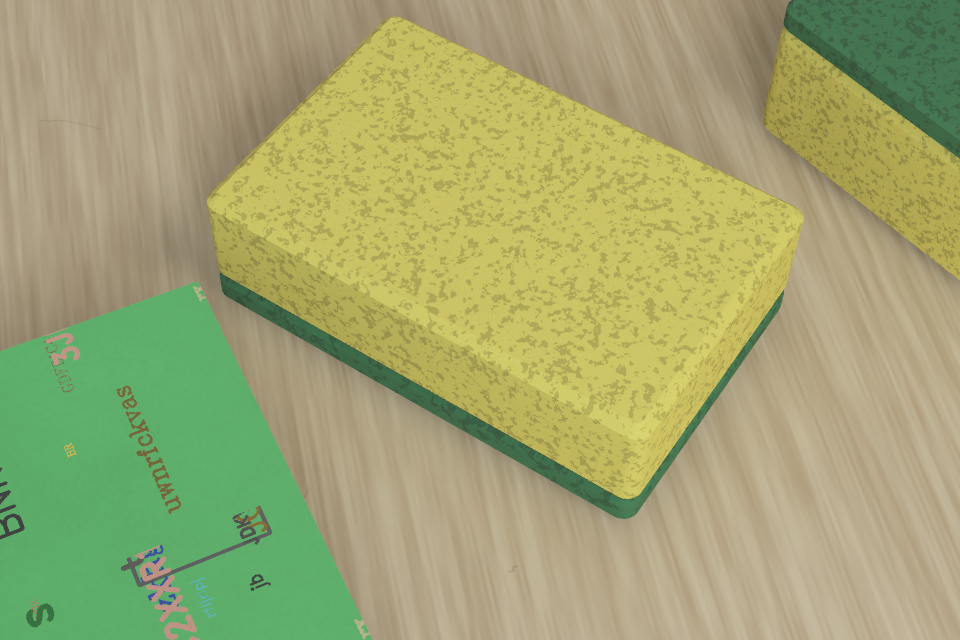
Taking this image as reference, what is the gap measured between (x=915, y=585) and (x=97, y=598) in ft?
0.456

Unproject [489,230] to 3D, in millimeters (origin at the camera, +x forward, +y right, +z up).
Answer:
(304, 2, 16)

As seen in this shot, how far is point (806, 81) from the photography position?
0.338 metres

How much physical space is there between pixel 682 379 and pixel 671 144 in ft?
0.277

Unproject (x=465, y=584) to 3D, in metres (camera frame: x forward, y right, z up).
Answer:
(0.294, -0.003, -0.046)

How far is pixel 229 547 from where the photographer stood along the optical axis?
27.2 cm

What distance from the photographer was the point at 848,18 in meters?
0.330

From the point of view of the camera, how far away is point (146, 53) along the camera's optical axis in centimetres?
37.0

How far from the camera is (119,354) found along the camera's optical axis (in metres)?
0.294

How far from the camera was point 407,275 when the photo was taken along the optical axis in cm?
29.8

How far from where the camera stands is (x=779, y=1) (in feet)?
1.257

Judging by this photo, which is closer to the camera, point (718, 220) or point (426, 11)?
point (718, 220)

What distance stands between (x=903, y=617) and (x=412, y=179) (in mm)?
116

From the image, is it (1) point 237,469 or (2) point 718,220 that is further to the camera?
(2) point 718,220

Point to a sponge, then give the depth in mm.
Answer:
(506, 259), 300 mm

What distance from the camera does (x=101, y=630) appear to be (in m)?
0.263

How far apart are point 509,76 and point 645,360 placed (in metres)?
0.070

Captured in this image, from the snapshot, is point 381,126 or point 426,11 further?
point 426,11
